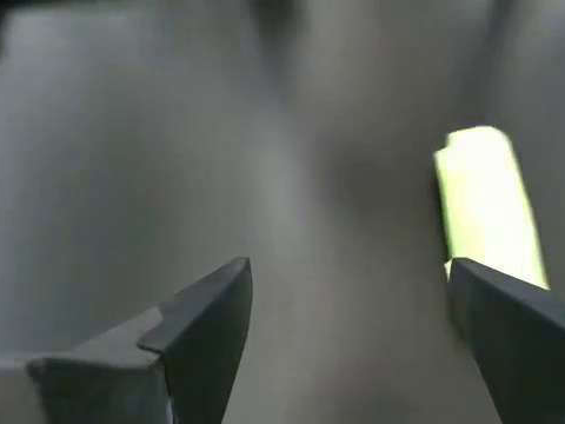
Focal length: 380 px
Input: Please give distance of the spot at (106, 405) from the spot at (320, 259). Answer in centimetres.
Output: approximately 27.0 centimetres
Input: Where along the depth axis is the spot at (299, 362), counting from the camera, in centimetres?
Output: approximately 27.9 centimetres
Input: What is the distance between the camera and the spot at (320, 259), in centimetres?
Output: approximately 31.1 centimetres
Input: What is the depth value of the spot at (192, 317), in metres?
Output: approximately 0.071 metres
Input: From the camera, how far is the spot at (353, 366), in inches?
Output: approximately 10.7 inches
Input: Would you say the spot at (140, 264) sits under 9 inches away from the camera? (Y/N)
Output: N
